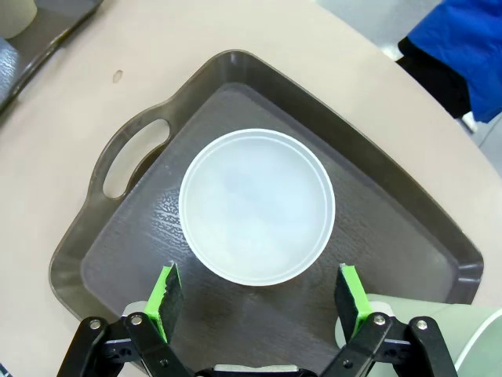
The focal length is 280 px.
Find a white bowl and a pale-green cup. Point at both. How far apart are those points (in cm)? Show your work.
White bowl: at (257, 206), depth ~ 24.7 cm
Pale-green cup: at (461, 320), depth ~ 11.4 cm
Gap across the image ~ 12.4 cm
Depth gap = 24.7 - 11.4 = 13.3 cm
Straight-line distance = sqrt(gap across the image**2 + depth gap**2) = sqrt(12.4**2 + 13.3**2) = 18.2 cm
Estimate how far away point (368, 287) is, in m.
0.257
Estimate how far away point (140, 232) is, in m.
0.238
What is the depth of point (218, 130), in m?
0.263
